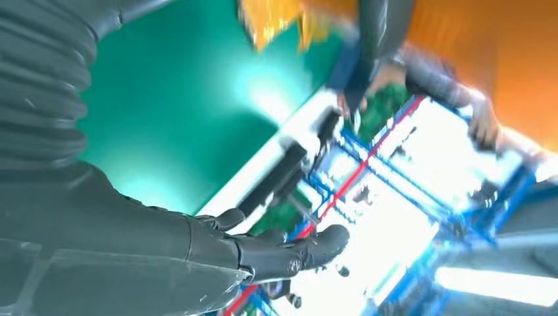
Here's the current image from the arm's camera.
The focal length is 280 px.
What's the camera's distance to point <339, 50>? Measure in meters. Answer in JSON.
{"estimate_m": 0.75}
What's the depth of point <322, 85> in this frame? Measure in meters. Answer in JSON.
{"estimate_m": 0.82}
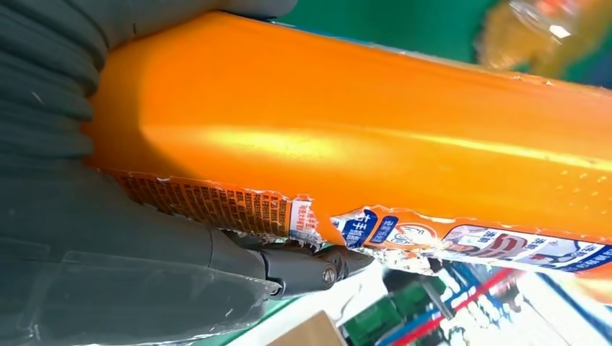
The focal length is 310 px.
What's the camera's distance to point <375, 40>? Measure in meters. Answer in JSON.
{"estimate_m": 0.31}
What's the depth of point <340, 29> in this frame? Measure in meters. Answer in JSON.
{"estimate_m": 0.28}
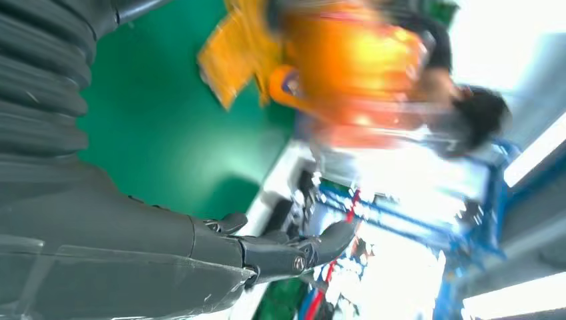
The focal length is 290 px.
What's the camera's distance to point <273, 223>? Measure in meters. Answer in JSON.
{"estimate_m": 0.73}
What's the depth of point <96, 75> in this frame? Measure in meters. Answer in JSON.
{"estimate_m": 0.32}
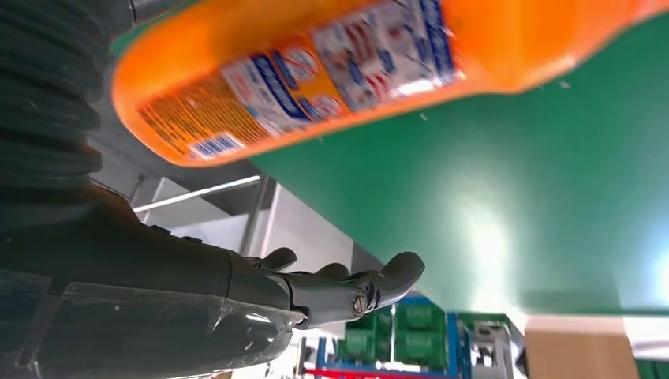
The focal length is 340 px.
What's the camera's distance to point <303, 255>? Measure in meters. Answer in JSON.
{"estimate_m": 1.35}
